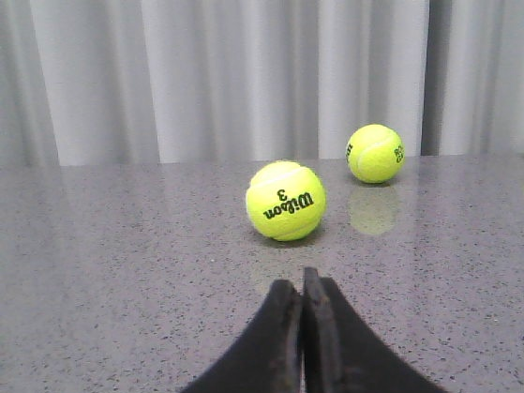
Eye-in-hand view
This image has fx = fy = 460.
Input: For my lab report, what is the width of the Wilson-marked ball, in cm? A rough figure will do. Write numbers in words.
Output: Seven centimetres.
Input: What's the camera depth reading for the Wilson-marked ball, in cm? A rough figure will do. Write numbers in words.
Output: Thirty-six centimetres.
